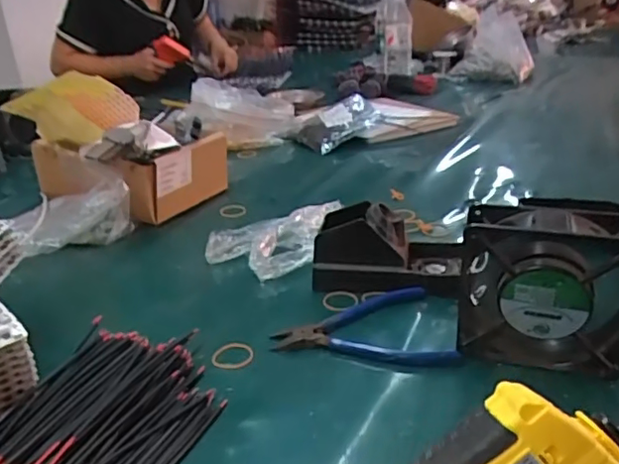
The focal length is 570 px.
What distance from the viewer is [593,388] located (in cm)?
41.7

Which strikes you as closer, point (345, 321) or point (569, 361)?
point (569, 361)

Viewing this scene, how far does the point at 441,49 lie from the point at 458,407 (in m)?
1.50

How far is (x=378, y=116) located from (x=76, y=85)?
1.887 feet

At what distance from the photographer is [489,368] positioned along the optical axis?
17.41 inches

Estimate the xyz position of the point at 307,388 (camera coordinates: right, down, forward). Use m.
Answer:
(-0.002, 0.119, 0.434)

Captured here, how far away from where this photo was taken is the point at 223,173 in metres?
0.84

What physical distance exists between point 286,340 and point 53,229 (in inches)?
14.25

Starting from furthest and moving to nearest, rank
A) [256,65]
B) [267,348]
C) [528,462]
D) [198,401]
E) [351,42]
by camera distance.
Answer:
[351,42], [256,65], [267,348], [198,401], [528,462]

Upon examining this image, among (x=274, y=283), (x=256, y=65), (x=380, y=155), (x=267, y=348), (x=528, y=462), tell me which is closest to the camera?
(x=528, y=462)

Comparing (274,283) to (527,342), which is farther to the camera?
(274,283)

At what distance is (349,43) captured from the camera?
2381 mm

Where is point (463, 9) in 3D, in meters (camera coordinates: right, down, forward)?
(0.452, -0.653, 1.666)

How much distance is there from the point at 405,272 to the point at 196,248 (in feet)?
0.87

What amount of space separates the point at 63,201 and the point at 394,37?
0.98 metres

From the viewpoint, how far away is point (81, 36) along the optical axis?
1789mm

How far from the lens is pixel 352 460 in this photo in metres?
0.37

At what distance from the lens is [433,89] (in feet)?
4.80

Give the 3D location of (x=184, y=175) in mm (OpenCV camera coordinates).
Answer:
(-165, -74, 747)

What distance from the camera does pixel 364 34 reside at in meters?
2.35

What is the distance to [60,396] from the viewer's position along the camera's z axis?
1.341 feet

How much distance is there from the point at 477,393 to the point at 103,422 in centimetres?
26.7

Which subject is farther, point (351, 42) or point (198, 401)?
point (351, 42)
